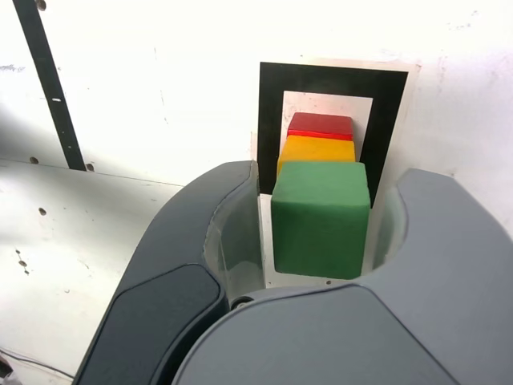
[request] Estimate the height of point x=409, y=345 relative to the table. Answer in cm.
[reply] Its height is 19.2 centimetres.
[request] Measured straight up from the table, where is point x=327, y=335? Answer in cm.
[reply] It's 19.2 centimetres up.
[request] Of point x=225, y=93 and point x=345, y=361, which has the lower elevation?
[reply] Point x=225, y=93 is lower.
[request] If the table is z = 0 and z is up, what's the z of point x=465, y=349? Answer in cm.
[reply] It's 19.1 centimetres up.
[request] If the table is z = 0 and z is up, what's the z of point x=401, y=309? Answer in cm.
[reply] Its height is 18.5 centimetres.
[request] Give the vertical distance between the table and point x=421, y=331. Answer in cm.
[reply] Its height is 18.9 centimetres.
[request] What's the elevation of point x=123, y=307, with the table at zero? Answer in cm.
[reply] It's 19.0 centimetres up.
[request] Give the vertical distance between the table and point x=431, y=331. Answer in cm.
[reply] It's 18.9 centimetres up.
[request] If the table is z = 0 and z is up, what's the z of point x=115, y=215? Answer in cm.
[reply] It's 0.0 centimetres up.
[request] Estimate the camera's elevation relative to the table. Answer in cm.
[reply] It's 22.8 centimetres up.
